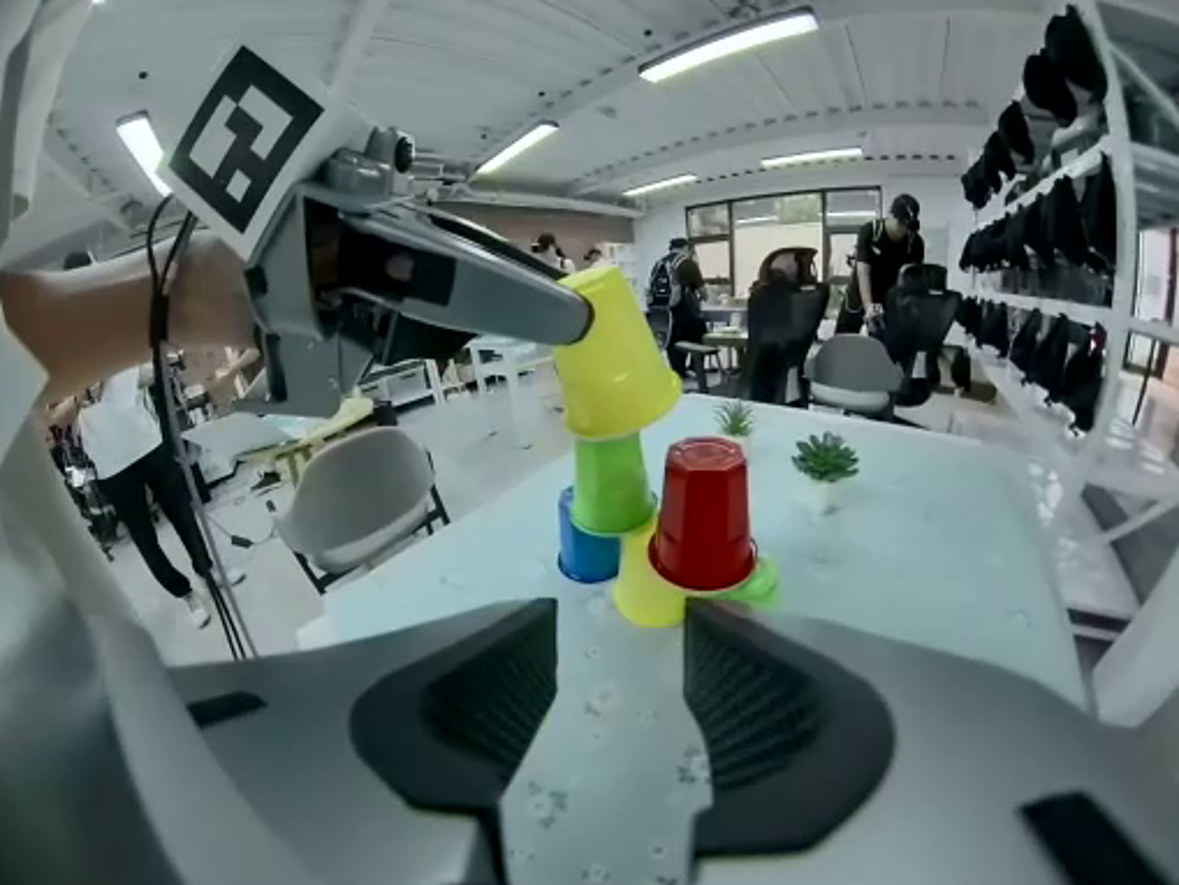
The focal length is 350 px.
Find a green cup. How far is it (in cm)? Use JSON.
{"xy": [612, 496], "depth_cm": 24.7}
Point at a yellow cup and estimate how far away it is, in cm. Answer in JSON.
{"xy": [617, 381], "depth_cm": 17.1}
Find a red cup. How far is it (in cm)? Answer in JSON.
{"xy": [700, 545], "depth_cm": 19.0}
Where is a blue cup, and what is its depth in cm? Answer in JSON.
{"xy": [587, 559], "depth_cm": 30.2}
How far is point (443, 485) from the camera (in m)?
2.15
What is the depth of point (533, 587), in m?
0.31
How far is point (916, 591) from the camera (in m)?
0.24
